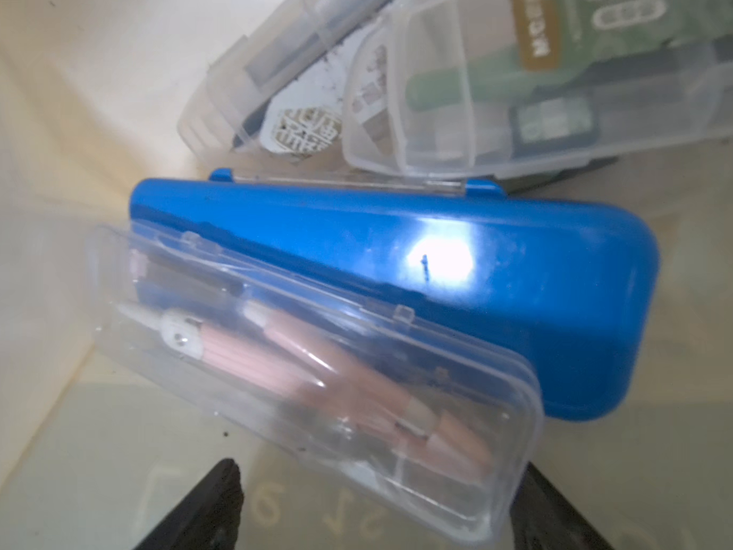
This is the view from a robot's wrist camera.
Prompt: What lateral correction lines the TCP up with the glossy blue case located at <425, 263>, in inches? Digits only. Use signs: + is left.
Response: -0.6

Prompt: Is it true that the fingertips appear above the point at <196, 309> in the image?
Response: no

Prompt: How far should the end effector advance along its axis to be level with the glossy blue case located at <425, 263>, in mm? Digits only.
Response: 24

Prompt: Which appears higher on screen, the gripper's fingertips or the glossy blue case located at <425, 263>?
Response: the glossy blue case located at <425, 263>

